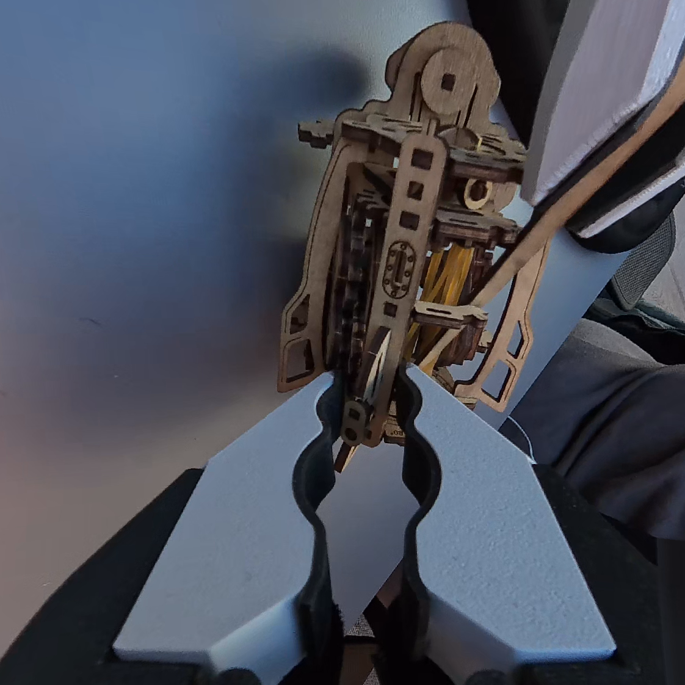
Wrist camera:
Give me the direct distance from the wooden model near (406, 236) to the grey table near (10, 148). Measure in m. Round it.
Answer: 0.10
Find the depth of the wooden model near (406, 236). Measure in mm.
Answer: 112
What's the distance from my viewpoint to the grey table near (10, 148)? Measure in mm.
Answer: 134
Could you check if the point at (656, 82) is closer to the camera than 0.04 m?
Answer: No.
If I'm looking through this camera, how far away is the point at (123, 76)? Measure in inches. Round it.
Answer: 6
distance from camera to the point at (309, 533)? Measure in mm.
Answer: 77
